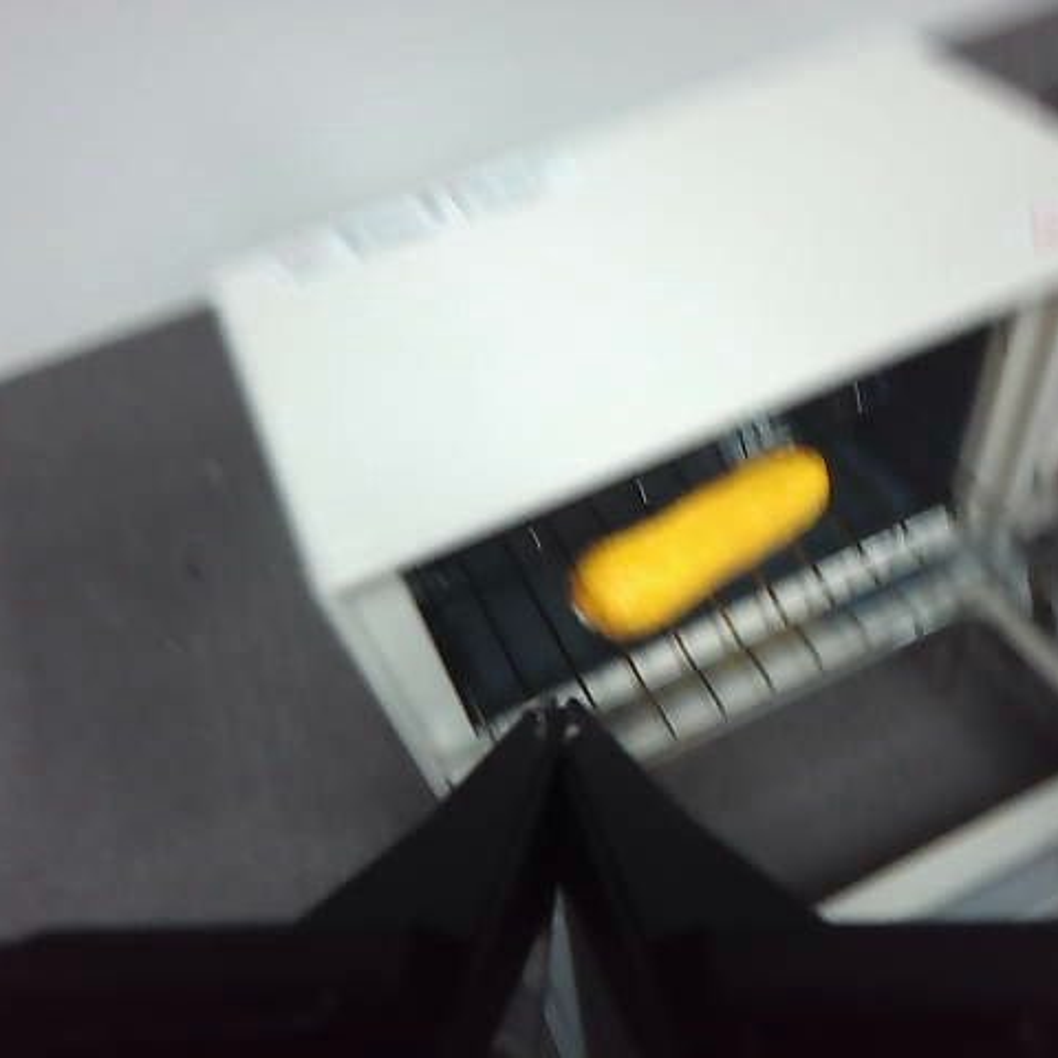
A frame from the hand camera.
[INFO] depth of the oven: 39.2 cm
[INFO] camera range to the corn: 41.7 cm
[INFO] required jaw opening for the corn: 4.4 cm
[INFO] length of the corn: 12.8 cm
